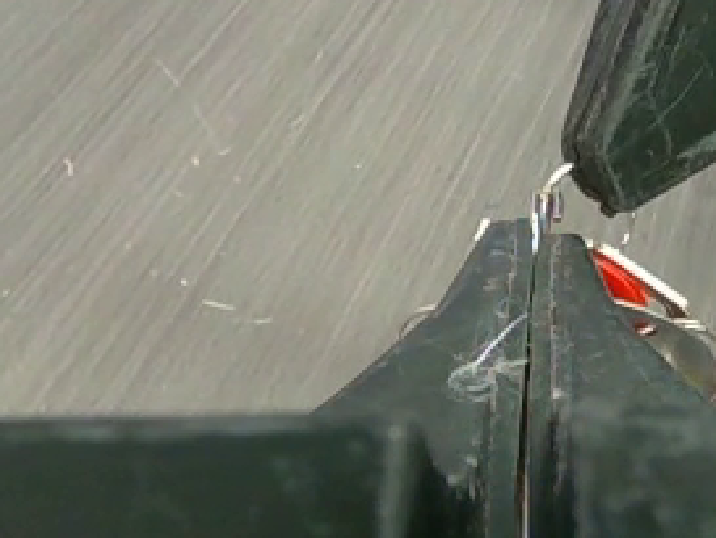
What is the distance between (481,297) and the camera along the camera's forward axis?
0.115 meters

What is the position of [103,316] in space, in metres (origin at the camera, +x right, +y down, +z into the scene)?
(-0.130, 0.023, 0.577)

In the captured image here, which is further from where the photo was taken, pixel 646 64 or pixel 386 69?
pixel 386 69

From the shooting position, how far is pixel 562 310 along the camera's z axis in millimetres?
110

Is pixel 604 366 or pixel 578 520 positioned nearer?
pixel 578 520

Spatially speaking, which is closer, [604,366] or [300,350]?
[604,366]

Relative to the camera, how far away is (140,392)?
55.1 centimetres

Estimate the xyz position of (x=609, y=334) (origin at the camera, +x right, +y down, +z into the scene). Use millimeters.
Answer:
(25, 7, 102)

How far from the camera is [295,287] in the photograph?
58.3 centimetres

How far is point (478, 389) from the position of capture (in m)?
0.090

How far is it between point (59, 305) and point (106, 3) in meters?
0.243

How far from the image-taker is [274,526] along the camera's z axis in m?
0.035

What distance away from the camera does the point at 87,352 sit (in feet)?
1.850

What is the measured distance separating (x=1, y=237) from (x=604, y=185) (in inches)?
20.21

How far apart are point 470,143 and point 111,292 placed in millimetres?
226

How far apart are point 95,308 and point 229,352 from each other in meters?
0.077

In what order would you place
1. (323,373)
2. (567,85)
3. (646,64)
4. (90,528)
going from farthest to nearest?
(567,85) → (323,373) → (646,64) → (90,528)

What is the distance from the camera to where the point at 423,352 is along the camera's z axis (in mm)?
99

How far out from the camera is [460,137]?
64.5cm

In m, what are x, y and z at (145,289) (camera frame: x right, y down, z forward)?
(-0.111, 0.009, 0.585)

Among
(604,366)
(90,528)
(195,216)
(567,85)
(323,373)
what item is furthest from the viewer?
(567,85)

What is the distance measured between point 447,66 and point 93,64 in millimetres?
227

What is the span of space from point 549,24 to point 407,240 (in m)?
0.215
